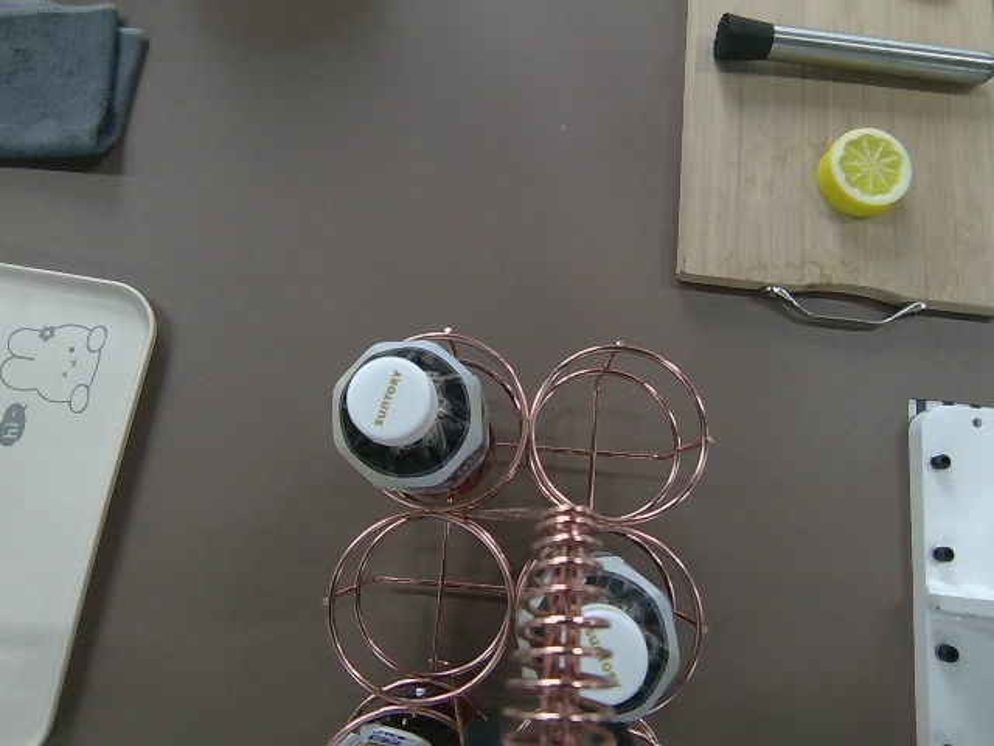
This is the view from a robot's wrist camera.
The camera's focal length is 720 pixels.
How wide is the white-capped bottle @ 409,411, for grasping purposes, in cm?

6.8

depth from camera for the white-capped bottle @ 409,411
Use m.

0.301

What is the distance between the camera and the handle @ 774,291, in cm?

50.6

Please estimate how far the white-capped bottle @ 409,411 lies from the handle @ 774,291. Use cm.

31.7

